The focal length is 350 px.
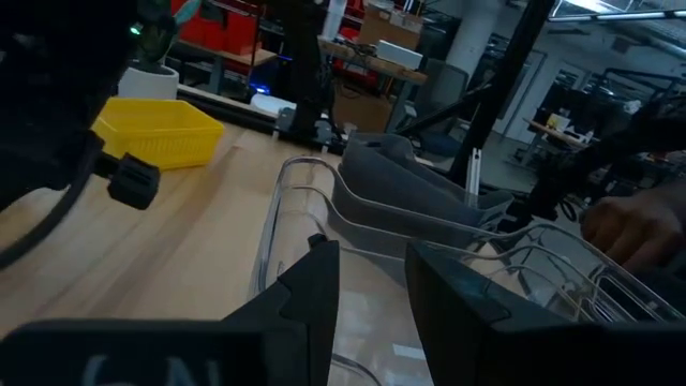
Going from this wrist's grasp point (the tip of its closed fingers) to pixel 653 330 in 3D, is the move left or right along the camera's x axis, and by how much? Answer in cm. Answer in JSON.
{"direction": "right", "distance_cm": 2.1}

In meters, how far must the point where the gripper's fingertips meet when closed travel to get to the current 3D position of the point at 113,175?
0.265

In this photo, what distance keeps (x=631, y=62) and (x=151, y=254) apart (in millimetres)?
5997

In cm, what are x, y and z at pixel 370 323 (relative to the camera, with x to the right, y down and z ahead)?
(2.6, 13.5, 36.9)

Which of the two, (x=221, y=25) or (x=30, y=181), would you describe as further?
(x=221, y=25)

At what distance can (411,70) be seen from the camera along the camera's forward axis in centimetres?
230.1

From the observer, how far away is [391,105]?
2.741 metres

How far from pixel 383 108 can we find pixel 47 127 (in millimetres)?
2635

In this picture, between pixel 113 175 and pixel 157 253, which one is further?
pixel 157 253

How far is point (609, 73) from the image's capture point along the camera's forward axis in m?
4.583

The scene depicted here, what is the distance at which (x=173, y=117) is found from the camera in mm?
546

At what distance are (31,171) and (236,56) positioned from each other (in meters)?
1.982

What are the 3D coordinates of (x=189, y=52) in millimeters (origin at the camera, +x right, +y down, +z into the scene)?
(-910, -839, 2006)

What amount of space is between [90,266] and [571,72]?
5775mm

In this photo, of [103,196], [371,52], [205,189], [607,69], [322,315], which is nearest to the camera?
[322,315]

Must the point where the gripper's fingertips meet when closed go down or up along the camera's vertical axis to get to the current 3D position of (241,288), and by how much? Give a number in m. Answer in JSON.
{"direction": "down", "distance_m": 0.075}

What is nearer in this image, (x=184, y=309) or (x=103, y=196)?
(x=184, y=309)

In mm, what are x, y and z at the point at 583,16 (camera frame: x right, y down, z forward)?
(3180, -2397, 4580)

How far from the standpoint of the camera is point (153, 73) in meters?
0.647

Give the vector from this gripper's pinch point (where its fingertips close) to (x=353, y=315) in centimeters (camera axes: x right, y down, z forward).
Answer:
(-0.2, 10.8, 26.0)

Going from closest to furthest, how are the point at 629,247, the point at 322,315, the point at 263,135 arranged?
the point at 322,315
the point at 629,247
the point at 263,135

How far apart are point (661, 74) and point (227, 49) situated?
5.399 m

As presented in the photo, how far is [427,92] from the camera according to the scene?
3.007m

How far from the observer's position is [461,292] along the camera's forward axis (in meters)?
0.070

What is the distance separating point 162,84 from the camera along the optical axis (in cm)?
63.4

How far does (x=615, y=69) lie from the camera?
4563 millimetres

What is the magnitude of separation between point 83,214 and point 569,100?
559.0 cm
